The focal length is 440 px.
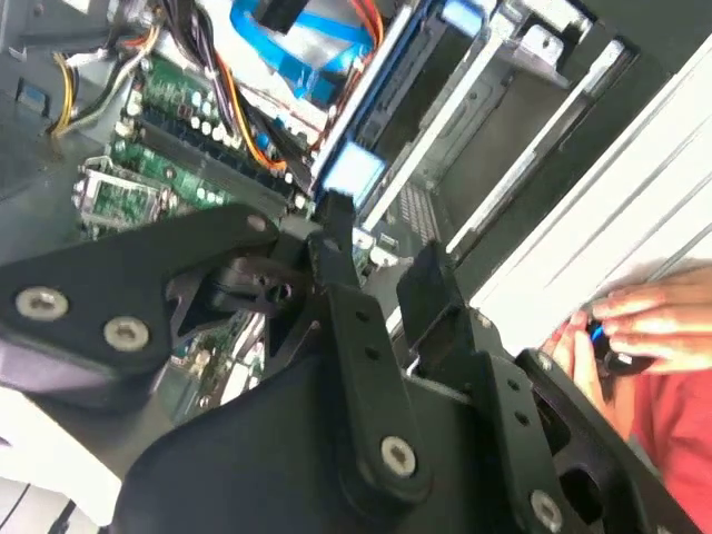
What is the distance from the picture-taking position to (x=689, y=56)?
16.9cm

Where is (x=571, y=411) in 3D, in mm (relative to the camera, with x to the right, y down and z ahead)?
(50, 34, 102)

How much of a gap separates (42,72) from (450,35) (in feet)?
1.076

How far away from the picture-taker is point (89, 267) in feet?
0.236

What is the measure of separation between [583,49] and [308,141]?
181 mm

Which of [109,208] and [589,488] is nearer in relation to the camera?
[589,488]

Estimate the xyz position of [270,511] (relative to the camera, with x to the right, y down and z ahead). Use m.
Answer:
(-0.011, 0.031, 0.056)

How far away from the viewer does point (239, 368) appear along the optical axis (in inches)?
18.55

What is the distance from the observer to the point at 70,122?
0.341 metres

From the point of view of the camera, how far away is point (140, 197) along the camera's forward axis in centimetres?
38.0

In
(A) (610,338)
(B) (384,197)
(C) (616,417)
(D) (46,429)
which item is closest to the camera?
(D) (46,429)

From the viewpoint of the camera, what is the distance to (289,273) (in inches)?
4.14

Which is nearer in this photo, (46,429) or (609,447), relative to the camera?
(46,429)

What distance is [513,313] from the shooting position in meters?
0.447

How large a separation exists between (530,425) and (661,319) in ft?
1.206

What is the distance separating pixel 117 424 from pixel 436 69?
18.6cm

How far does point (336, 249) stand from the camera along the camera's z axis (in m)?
0.114

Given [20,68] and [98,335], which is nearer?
[98,335]

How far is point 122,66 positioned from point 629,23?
1.061 ft

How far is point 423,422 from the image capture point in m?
0.079

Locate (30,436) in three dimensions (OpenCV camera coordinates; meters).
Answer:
(-0.047, 0.025, 0.063)

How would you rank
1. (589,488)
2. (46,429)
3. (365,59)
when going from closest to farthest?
(46,429), (589,488), (365,59)

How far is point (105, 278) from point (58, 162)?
0.320 meters
